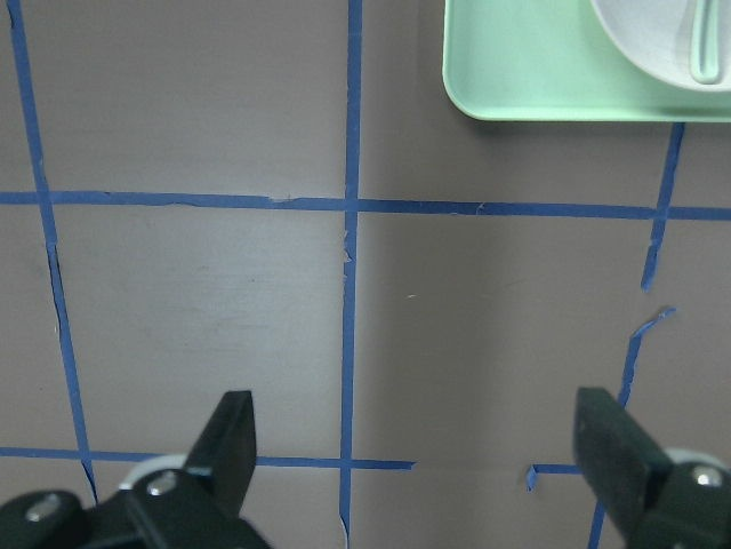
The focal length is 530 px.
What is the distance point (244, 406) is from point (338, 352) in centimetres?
31.8

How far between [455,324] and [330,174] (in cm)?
15.8

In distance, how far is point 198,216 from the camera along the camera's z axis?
1.366 feet

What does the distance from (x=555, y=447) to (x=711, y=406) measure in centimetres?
13.7

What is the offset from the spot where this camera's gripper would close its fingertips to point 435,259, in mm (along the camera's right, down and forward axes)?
(37, -49, 266)

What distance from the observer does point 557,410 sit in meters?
0.47

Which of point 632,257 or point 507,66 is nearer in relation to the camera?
point 507,66

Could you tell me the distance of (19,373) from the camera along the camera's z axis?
46.0 centimetres

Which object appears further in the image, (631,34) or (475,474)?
(475,474)

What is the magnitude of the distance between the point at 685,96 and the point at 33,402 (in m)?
0.58

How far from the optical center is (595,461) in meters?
0.13

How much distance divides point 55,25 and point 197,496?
0.40 metres

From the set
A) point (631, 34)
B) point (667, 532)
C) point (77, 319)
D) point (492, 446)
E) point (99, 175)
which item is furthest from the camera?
point (492, 446)

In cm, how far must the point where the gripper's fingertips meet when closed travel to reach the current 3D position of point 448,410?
32.2

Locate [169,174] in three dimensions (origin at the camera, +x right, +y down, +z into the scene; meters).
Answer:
(-0.156, -0.075, 0.407)

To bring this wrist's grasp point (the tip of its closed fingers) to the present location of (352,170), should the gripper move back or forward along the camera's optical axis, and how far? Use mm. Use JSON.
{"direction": "forward", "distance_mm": 246}

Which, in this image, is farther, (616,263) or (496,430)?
(496,430)

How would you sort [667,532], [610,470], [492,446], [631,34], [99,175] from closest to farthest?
[667,532] < [610,470] < [631,34] < [99,175] < [492,446]

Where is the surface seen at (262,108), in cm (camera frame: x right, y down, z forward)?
(-8.3, -12.1, 39.2)

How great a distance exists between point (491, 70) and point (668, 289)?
22.6 centimetres

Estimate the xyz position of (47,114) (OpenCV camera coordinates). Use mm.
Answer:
(-243, -117, 395)

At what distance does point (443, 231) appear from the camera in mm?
418

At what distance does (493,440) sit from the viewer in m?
0.48

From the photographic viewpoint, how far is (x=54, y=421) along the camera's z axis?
0.47m

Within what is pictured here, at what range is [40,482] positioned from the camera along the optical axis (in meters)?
0.49

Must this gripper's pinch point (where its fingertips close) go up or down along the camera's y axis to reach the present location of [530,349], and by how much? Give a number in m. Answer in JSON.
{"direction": "down", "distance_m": 0.026}

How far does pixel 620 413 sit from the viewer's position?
0.13m
